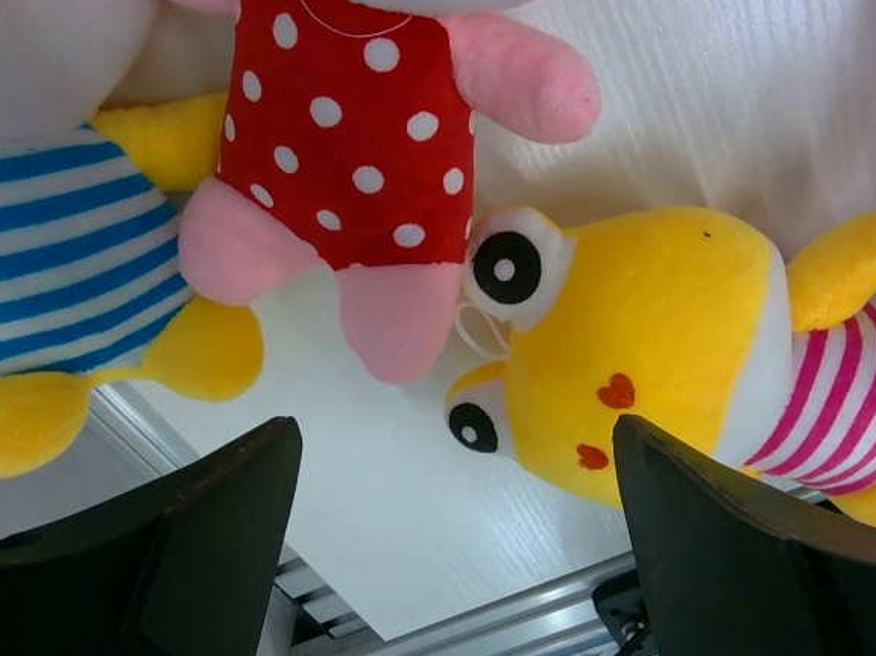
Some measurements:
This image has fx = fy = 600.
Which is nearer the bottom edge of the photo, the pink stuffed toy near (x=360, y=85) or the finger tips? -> The finger tips
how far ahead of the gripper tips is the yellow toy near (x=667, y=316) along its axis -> About 1.6 in
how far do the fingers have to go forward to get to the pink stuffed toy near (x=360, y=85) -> About 2.4 in
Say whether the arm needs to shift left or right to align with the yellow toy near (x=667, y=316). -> Right
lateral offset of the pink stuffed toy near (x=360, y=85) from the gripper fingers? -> Left: 0.9 in
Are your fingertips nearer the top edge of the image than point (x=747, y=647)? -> Yes
